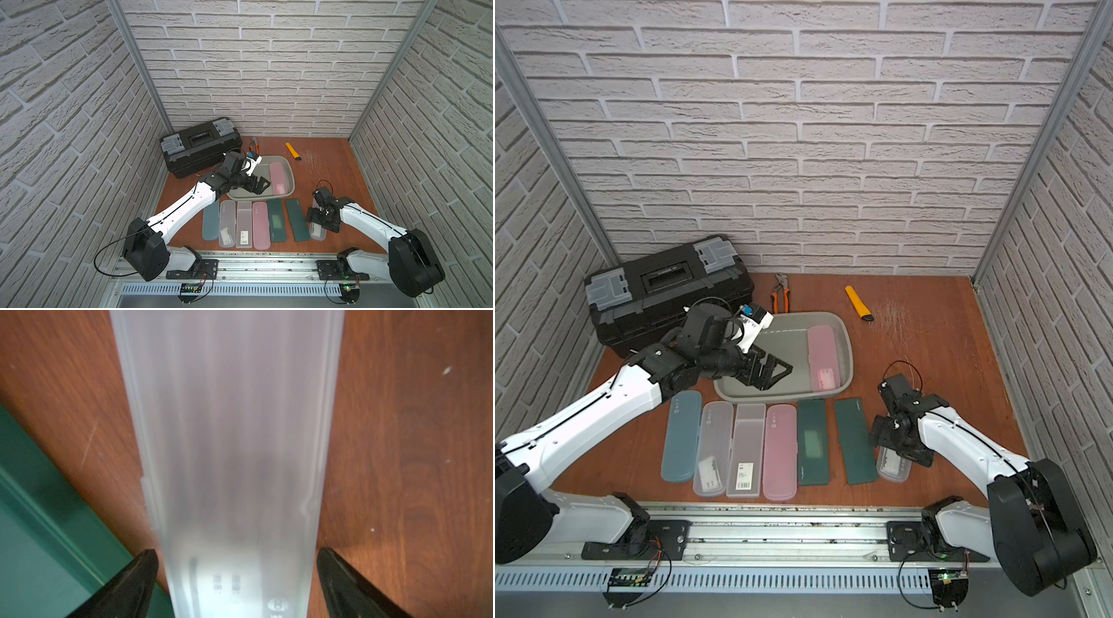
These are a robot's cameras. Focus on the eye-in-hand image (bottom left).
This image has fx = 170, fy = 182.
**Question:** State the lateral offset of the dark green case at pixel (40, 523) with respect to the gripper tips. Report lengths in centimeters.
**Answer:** Left by 9.8 centimeters

